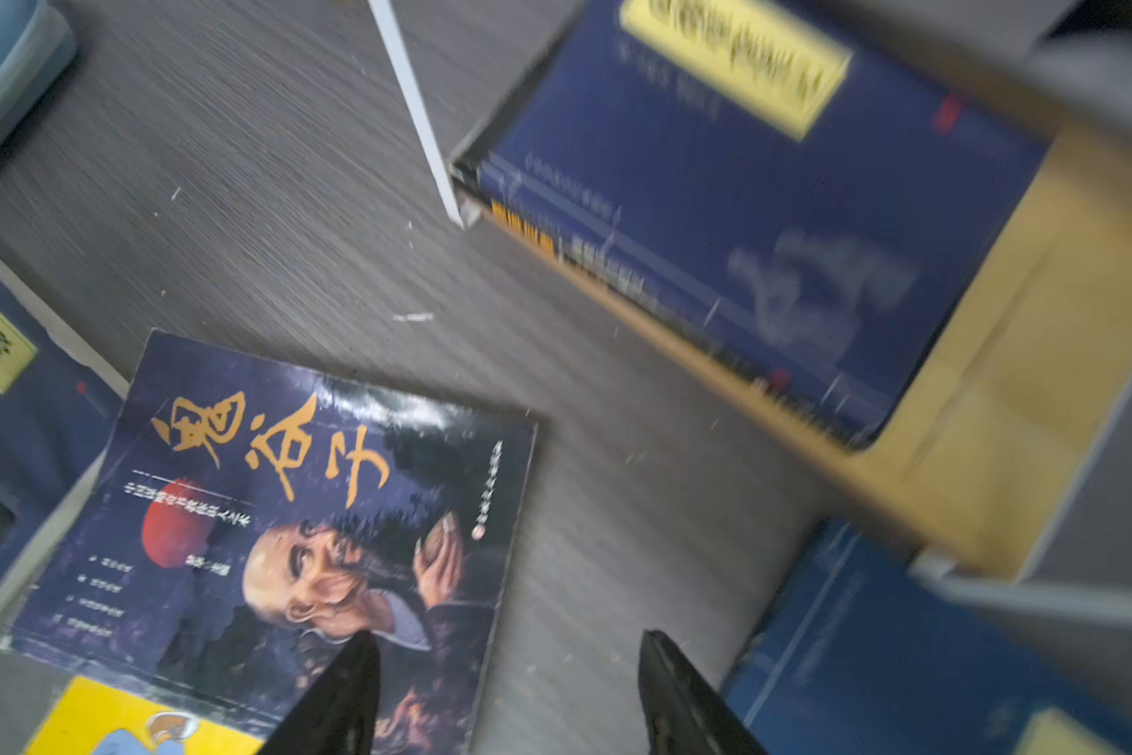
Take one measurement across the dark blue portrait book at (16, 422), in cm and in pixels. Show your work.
Physical size ≈ 18.1 cm
Edges: (16, 277), (16, 599)
Apparent size = 599 - 277 = 322 px
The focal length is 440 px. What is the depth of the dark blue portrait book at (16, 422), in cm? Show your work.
Depth = focal length · physical size / apparent size = 440 · 18.1 / 322 = 24.7 cm
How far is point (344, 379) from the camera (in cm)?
23.0
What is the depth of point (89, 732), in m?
0.201
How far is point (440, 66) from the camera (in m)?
0.297
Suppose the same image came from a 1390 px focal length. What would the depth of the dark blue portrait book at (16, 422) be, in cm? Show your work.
Depth = focal length · physical size / apparent size = 1390 · 18.1 / 322 = 78.1 cm
